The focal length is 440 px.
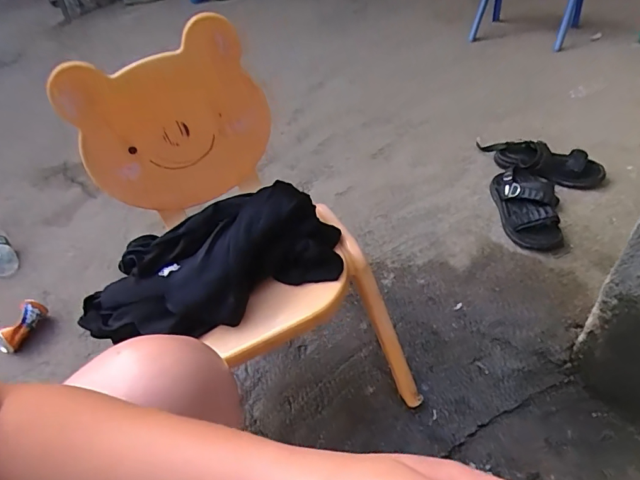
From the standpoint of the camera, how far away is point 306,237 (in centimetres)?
56.8

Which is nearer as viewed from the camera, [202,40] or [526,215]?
[202,40]

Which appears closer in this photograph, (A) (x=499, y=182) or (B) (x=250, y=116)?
(B) (x=250, y=116)

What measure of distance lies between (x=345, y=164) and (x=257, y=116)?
1.664 ft

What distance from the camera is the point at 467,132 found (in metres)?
1.088

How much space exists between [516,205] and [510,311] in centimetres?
23.5

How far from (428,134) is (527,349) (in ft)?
1.948

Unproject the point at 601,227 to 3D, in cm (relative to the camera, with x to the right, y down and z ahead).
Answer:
(54.5, -2.4, 84.4)

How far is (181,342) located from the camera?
383mm

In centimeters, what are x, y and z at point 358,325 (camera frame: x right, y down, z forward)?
(7.4, 16.8, 85.2)

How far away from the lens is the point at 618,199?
2.863 ft

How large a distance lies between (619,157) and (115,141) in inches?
40.71

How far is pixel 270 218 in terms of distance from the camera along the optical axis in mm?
549

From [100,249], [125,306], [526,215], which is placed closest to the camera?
[125,306]

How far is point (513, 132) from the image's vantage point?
1063 millimetres

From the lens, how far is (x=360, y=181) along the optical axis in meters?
1.086

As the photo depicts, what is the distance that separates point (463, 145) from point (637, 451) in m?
0.692

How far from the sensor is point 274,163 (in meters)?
1.203

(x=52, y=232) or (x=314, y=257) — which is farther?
(x=52, y=232)

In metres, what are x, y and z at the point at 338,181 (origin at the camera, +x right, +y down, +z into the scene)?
(0.047, -0.146, 1.096)

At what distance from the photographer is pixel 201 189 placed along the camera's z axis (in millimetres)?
675

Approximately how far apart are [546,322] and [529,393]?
127 mm

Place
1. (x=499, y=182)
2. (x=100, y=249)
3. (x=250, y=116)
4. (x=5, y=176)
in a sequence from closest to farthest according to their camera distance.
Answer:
(x=250, y=116) < (x=499, y=182) < (x=100, y=249) < (x=5, y=176)
